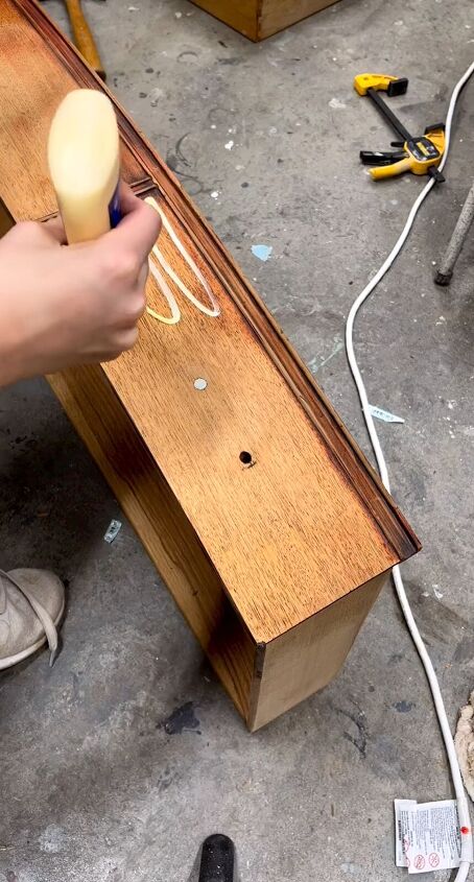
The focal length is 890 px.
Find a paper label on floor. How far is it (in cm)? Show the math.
Position in the image: (427, 835)
Edge pixels: (413, 800), (436, 868)
Apparent span = √((436 − 413)² + (868 − 800)²) = 72 px
Actual span ≈ 9.4 cm
Distance = focal length × actual span ÷ apparent span = 890 × 9.4 ÷ 72 = 116.2 cm
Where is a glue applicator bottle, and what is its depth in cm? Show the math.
Position in the image: (86, 164)
Edge pixels: (83, 89), (89, 239)
Apparent span = √((89 − 83)² + (239 − 89)²) = 150 px
Actual span ≈ 12.7 cm
Distance = focal length × actual span ÷ apparent span = 890 × 12.7 ÷ 150 = 75.4 cm
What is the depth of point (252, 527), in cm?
88.7
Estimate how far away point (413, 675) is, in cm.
125.4
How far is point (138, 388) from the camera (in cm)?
95.9
